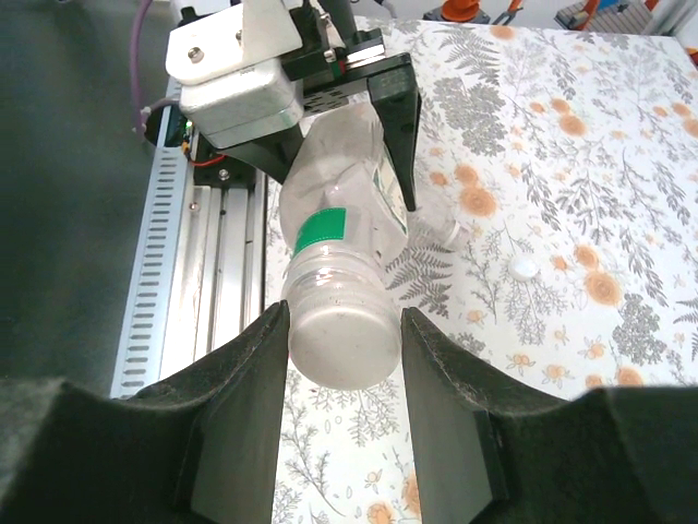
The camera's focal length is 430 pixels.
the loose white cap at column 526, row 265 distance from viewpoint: 48.0 cm
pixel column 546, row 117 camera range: 61.8 cm
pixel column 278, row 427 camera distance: 12.9 cm
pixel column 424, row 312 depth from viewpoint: 44.9 cm
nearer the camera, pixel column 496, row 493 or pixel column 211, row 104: pixel column 496, row 493
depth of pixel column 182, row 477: 6.0 cm
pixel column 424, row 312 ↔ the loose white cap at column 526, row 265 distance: 13.3 cm
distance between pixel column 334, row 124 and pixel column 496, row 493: 22.3 cm
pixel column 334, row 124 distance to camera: 25.1 cm
